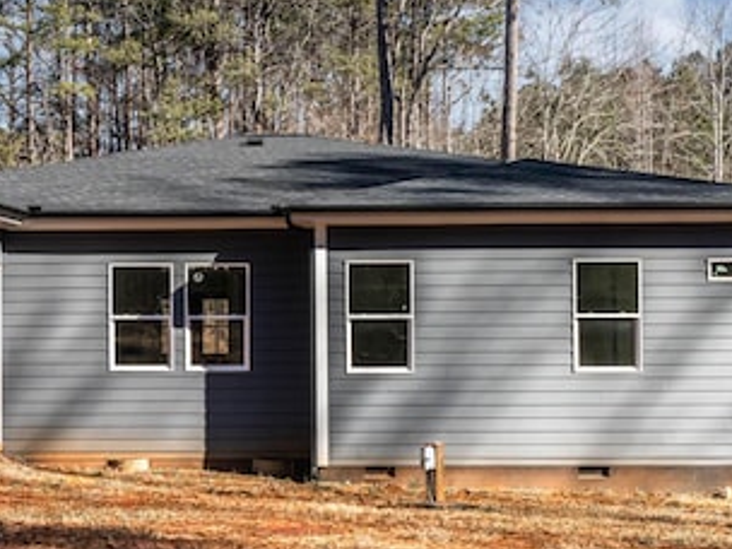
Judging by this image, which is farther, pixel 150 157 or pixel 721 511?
pixel 150 157

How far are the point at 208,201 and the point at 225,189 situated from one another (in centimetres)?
68

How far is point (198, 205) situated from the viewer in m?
12.4

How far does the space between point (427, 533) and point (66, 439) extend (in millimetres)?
5336

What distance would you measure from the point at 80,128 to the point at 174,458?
20.0 m

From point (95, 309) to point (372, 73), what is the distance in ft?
57.5

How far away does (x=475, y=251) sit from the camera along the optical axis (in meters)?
12.0

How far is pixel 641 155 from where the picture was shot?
109 feet

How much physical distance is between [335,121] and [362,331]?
19.5 metres

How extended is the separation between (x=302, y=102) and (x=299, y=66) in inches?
41.4

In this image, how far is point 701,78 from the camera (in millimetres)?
36323

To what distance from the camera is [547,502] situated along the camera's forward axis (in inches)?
439

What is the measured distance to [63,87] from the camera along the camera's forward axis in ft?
83.4

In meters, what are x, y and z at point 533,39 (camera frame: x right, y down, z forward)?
(4.82, -6.85, 32.29)

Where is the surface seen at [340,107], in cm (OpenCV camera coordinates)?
(-75, -477, 3099)

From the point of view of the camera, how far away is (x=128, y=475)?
39.3 feet

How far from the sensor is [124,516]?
8857mm

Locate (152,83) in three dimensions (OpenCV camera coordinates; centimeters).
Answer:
(-578, -520, 2898)

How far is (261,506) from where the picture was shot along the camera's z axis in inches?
392

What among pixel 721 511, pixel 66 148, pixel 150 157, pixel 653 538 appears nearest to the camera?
pixel 653 538

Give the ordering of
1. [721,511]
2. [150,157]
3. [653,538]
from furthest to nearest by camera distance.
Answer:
[150,157] > [721,511] > [653,538]

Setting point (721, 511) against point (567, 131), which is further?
point (567, 131)

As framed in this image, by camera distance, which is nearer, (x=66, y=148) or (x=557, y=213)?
(x=557, y=213)
